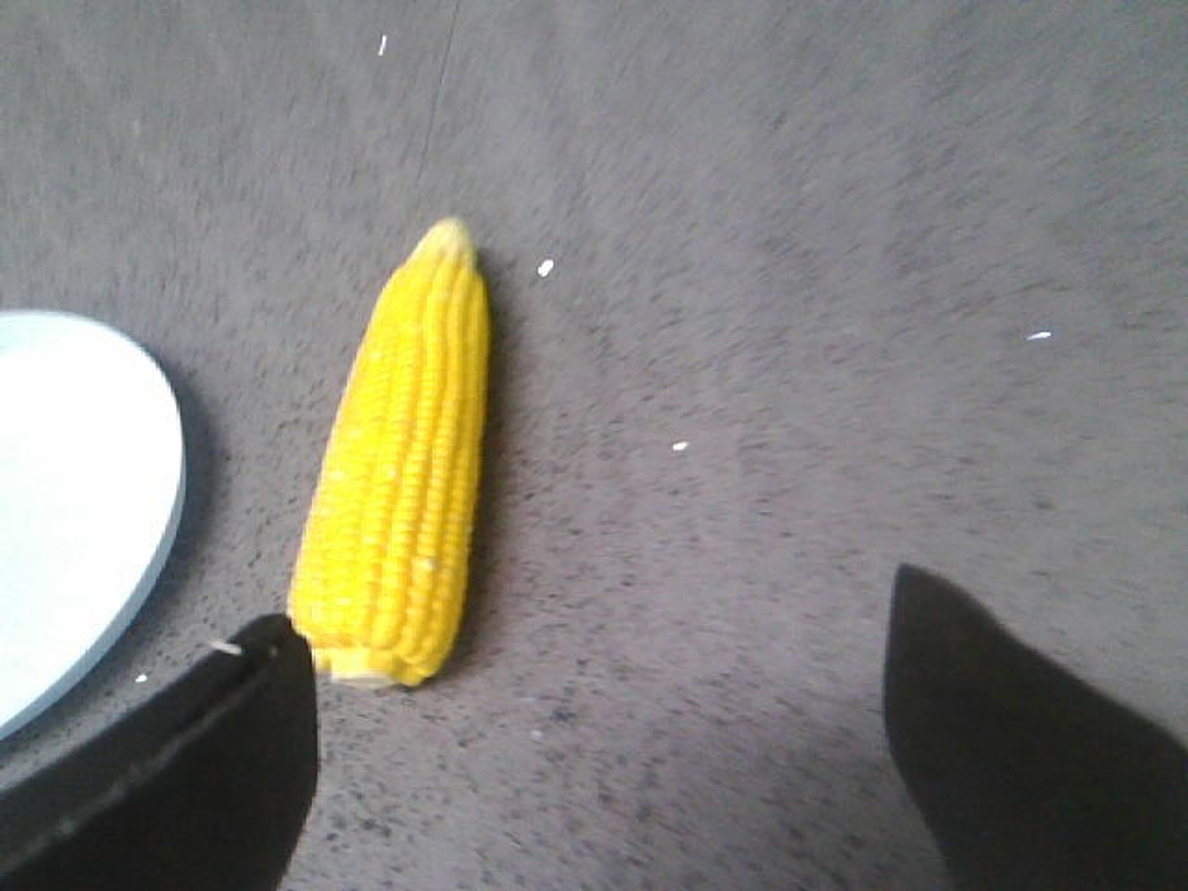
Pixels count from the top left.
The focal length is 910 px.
Which direction must the plate seen at (93,455) be moved, horizontally, to be centred in the photograph?
Answer: Right.
If the corn stays put, which way does the plate seen at (93,455) go to reach it, right or left?
Answer: Right.
With an aperture of 81 mm, is the gripper wide enough for the corn? (yes/no)
Answer: Yes.
In screen terms, is the plate seen at (93,455) up or down from the corn?
Answer: Up.
